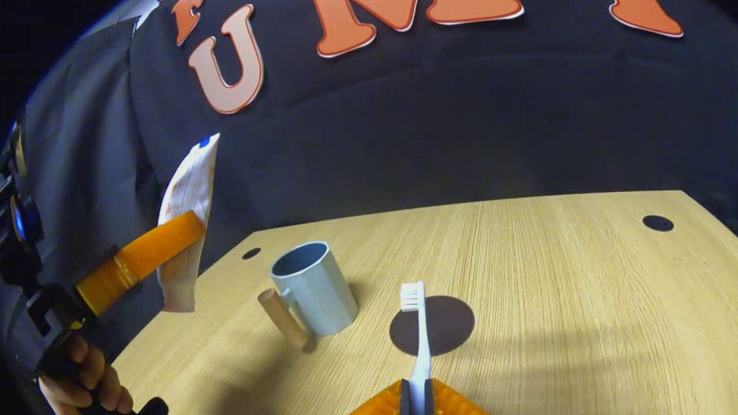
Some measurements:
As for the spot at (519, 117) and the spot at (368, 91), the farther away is the spot at (368, 91).
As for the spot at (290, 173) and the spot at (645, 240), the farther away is the spot at (290, 173).
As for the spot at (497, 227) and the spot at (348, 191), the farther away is the spot at (348, 191).
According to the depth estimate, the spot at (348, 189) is 0.659m from the camera.
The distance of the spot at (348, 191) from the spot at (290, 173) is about 0.163m.
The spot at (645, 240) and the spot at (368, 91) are 0.522m apart.
